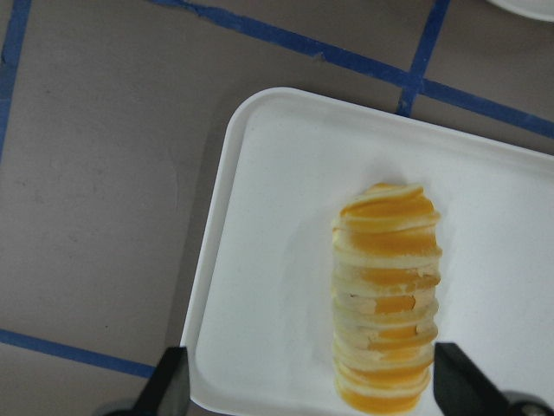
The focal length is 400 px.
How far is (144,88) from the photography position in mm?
245

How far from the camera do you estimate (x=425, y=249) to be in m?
0.234

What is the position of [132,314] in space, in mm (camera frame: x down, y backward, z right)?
(72, -273, -100)

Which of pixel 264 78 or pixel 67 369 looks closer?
pixel 264 78

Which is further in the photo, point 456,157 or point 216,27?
point 456,157

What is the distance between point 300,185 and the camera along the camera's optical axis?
260mm

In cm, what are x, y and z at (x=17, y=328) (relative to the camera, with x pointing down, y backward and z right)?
(8.2, -27.1, -17.7)

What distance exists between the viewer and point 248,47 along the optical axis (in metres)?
0.244

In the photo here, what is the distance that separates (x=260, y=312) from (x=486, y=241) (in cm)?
16.1

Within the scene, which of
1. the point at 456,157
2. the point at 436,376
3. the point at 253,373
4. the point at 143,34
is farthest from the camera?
the point at 253,373

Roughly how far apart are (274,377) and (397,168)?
0.551 feet

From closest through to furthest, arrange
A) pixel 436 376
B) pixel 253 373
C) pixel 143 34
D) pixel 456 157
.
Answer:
pixel 436 376
pixel 143 34
pixel 456 157
pixel 253 373

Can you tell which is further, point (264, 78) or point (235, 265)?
point (235, 265)

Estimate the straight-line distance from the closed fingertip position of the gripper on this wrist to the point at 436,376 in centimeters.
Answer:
4.8

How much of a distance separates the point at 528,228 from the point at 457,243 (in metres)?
0.050

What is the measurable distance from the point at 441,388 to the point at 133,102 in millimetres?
221

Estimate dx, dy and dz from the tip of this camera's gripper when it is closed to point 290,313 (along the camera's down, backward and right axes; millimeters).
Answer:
(15, -117, -4)

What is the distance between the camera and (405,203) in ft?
0.764

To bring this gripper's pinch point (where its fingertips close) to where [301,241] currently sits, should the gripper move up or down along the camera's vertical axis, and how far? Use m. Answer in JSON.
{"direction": "up", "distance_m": 0.035}

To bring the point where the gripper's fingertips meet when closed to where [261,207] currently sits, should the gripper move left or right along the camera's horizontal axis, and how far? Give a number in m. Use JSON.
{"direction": "left", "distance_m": 0.023}

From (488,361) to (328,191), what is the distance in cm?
17.4

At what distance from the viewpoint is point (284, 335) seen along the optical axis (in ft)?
0.918

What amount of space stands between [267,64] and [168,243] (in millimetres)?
130

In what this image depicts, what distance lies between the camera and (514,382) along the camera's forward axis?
0.973 ft

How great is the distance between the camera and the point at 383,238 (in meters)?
0.229

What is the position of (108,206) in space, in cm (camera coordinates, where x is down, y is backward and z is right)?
(-0.1, -25.8, -10.9)

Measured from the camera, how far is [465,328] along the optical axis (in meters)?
0.286
